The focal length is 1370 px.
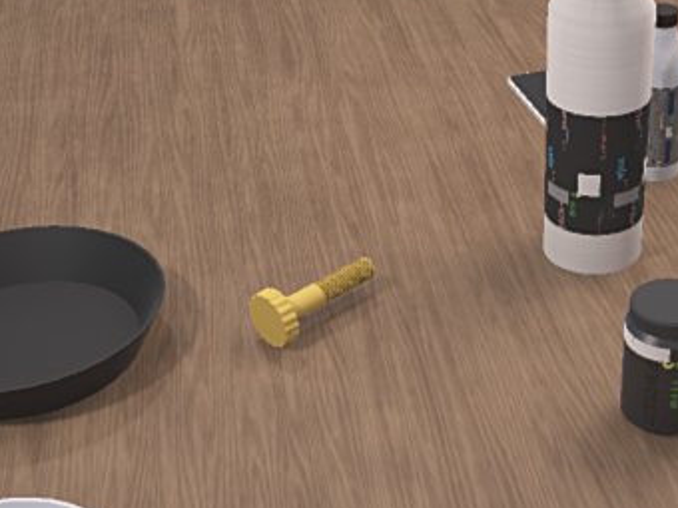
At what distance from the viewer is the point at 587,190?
1.153m

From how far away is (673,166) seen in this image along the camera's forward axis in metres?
1.324

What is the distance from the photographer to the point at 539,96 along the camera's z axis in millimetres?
1482

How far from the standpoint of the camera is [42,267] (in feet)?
4.059

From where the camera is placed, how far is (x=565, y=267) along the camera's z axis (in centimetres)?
120.5

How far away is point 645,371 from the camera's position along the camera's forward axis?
977 mm

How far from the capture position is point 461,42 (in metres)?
1.634

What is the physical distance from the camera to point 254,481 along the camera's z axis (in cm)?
99.8

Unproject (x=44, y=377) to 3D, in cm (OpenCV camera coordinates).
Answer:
(-23.3, 9.9, 111.7)

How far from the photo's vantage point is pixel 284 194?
1351mm

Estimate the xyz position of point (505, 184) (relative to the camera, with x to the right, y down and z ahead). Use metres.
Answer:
(0.163, -0.069, 1.341)

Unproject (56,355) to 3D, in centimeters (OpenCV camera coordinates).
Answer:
(-22.8, 8.3, 114.1)
